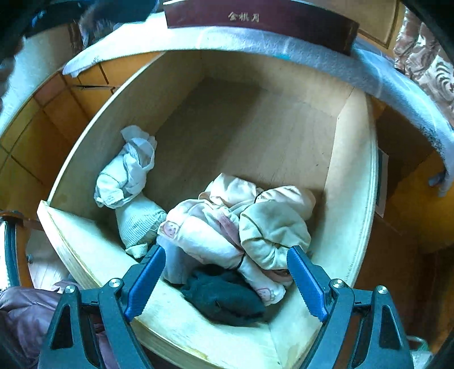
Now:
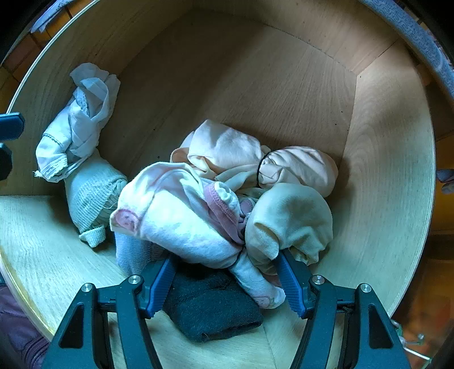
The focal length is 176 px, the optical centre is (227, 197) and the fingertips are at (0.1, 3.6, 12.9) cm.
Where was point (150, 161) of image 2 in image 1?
[184, 198]
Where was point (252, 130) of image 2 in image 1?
[252, 179]
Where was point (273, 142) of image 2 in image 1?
[267, 186]
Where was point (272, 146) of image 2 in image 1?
[266, 188]
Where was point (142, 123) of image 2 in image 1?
[177, 173]
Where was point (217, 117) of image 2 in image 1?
[228, 170]
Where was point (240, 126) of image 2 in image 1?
[244, 176]
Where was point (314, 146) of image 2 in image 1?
[298, 185]
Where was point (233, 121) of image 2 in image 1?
[239, 173]
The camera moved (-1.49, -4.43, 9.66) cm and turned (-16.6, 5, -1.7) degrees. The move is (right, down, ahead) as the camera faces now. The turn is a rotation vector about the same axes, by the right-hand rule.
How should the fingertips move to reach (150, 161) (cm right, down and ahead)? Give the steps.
Same point in image 1: (184, 198)
Lens distortion: too large to triangulate
Depth by eye ≈ 17.2 cm
Right of the camera ≈ -8.1 cm
Down from the camera ≈ -3.8 cm
From the fingertips = (right, down, depth) − fingertips = (-8.1, -3.8, 17.2) − (0.1, 3.6, 12.9) = (-8.2, -7.4, 4.3) cm
If I closed now, would that point be between the fingertips? no
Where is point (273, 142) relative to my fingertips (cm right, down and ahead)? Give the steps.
Same point in image 1: (267, 186)
Lens distortion: too large to triangulate
Depth by eye ≈ 18.0 cm
Right of the camera ≈ 5.1 cm
Down from the camera ≈ -6.0 cm
From the fingertips = (right, down, depth) − fingertips = (5.1, -6.0, 18.0) − (0.1, 3.6, 12.9) = (5.0, -9.6, 5.1) cm
If I closed now, would that point be between the fingertips? no
